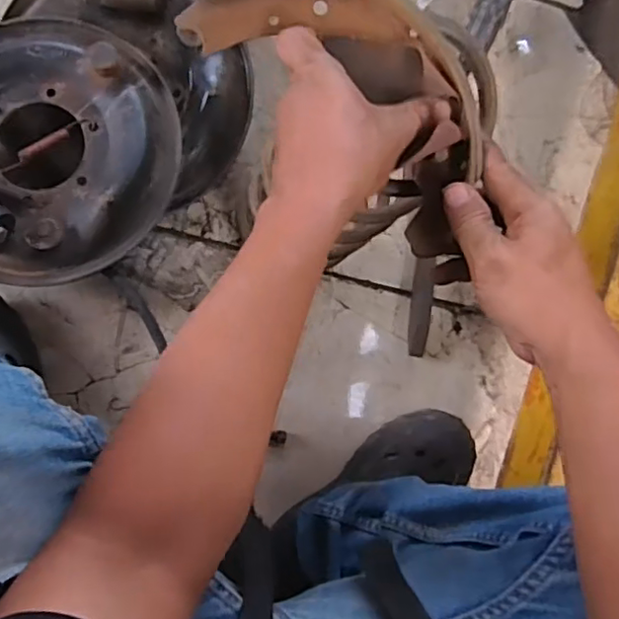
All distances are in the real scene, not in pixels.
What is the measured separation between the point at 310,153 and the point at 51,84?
15.29 inches

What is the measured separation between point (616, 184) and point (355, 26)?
1.238ft

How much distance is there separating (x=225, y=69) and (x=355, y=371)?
373 mm

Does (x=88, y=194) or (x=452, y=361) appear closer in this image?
(x=88, y=194)

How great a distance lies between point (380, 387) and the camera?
29.45 inches

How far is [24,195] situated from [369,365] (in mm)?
434

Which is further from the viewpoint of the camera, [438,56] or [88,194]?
[88,194]

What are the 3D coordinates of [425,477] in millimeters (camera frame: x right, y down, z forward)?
(120, 181, 666)

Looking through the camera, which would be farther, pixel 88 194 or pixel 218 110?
pixel 218 110

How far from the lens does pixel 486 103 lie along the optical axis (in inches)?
18.33

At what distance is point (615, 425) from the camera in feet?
1.122

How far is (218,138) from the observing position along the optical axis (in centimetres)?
66.9

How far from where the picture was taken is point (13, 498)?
241mm

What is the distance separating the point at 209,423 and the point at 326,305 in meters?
0.442

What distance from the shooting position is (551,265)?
1.190ft

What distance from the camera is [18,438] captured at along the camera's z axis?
24.6 centimetres

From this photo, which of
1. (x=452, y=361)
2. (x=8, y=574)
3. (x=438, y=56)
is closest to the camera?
(x=8, y=574)

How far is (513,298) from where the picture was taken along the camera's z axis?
367 mm

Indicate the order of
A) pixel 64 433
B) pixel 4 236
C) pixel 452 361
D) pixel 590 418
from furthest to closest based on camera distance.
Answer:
1. pixel 452 361
2. pixel 4 236
3. pixel 590 418
4. pixel 64 433

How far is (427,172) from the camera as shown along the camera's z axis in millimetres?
420

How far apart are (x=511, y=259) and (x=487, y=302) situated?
0.029 metres

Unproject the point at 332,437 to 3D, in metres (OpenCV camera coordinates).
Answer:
(0.023, 0.153, 0.721)

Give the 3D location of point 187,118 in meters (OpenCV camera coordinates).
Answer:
(-0.135, -0.204, 0.655)
